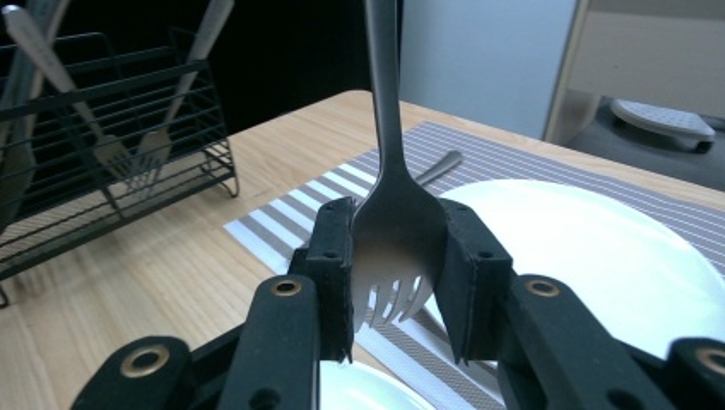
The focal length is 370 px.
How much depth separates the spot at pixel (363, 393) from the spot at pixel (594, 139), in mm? 1461 mm
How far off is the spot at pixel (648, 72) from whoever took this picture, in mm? 1146 mm
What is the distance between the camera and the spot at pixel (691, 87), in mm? 1093 mm
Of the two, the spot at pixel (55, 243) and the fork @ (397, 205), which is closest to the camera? the fork @ (397, 205)
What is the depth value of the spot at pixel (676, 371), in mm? 50 mm
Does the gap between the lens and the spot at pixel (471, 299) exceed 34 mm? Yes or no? yes
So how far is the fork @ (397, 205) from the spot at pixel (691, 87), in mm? 1448 mm
